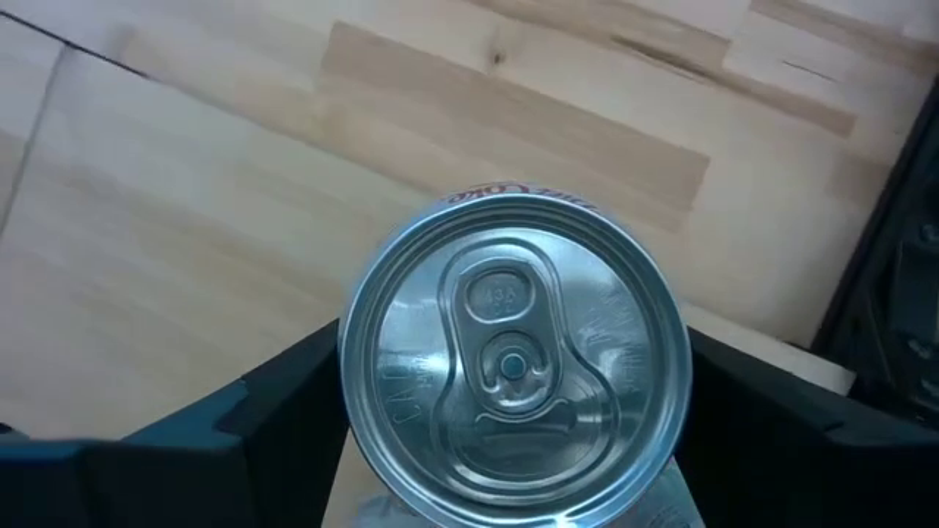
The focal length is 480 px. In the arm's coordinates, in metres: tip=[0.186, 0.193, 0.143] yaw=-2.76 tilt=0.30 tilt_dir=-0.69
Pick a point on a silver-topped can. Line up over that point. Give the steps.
Silver-topped can: pixel (517, 352)
Spot straight below the gripper: (510, 345)
Error right in the image ≈ 0.002 m
Error up in the image ≈ 0.003 m
Image right, in the arm's axes = (cos(yaw), sin(yaw)) = (cos(-2.76), sin(-2.76)) = (-0.928, -0.372)
Image up, in the arm's axes = (-sin(yaw), cos(yaw)) = (0.372, -0.928)
Move = error right × image right + error up × image up = 0.002 × (-0.928, -0.372) + 0.003 × (0.372, -0.928) = (-0.001, -0.004) m
New position = tip + move = (0.186, 0.193) + (-0.001, -0.004) = (0.185, 0.189) m
Distance to move = √((-0.001)² + (-0.004)²) = 0.004 m
Lined up before moving (within 0.02 m)? 0.004 < 0.02, so yes
